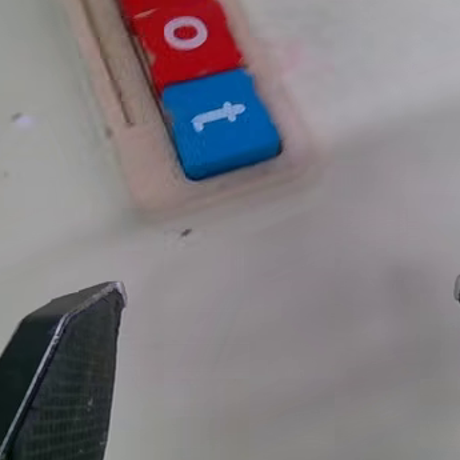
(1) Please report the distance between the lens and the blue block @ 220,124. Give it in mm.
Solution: 170 mm
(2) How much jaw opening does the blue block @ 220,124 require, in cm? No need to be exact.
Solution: 3 cm
